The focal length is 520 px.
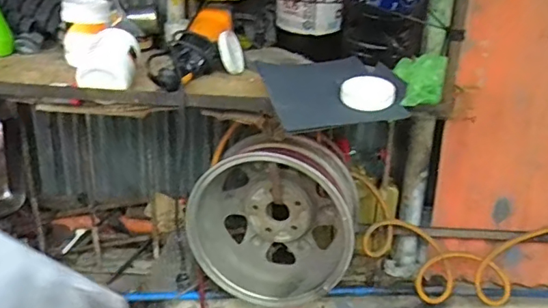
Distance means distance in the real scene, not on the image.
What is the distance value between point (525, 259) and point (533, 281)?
70 mm

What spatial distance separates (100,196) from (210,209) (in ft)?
1.647

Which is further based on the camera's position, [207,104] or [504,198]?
[504,198]

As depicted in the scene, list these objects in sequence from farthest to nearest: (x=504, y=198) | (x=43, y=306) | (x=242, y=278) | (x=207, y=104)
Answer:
1. (x=504, y=198)
2. (x=242, y=278)
3. (x=207, y=104)
4. (x=43, y=306)

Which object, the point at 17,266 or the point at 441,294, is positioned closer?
the point at 17,266

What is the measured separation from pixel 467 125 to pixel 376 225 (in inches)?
13.44

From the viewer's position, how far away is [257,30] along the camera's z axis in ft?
4.087

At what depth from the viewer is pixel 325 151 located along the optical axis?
122.6 centimetres

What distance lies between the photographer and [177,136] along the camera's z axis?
150.1 cm

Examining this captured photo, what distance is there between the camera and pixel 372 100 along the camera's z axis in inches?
37.04

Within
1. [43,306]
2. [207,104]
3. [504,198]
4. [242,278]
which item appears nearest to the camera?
[43,306]

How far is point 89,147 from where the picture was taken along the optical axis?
1529 millimetres

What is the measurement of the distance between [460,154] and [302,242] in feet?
1.552

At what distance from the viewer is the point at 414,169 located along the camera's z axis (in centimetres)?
136.1

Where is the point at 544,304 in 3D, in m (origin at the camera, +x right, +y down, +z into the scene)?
(0.719, 0.402, 1.373)

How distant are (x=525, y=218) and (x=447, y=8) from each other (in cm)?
62.0

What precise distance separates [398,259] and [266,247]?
373mm

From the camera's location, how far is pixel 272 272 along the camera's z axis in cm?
135.6

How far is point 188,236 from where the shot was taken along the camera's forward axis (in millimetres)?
1233

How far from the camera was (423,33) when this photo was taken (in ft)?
4.049

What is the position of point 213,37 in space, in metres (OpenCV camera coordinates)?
(-0.131, -0.253, 1.124)

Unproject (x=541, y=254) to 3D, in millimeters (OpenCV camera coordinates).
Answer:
(712, 267, 1372)

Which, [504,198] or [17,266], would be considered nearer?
[17,266]
